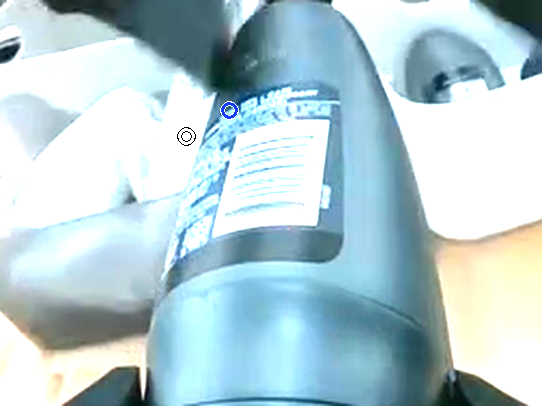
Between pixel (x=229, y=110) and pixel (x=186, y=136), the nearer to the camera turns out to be pixel (x=229, y=110).
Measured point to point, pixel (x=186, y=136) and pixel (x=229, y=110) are 0.205 m apart.
